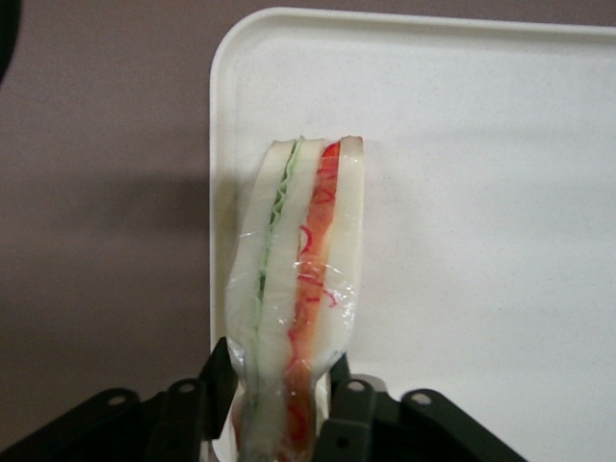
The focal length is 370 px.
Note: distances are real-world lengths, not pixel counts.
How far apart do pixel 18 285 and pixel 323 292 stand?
193 millimetres

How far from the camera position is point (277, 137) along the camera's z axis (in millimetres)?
192

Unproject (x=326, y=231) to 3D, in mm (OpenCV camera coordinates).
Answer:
(6, -2, 144)

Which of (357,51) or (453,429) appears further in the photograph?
(357,51)

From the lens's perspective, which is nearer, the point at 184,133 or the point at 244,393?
the point at 244,393

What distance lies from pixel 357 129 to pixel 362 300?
9.4 cm

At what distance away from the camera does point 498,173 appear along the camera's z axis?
0.195 meters

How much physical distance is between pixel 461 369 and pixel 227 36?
8.73 inches

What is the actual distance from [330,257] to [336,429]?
6.2 centimetres

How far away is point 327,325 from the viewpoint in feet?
0.412

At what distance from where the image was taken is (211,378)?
0.407 ft

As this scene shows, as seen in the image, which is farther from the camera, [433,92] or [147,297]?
[147,297]

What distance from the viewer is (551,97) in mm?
186

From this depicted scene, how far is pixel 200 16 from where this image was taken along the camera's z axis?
18.1cm

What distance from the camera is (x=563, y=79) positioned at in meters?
0.184

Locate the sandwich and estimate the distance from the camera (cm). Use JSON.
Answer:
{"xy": [296, 290], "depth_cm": 13.0}

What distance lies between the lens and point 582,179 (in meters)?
0.195

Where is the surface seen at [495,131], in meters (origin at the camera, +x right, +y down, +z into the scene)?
(0.095, -0.054, 0.191)
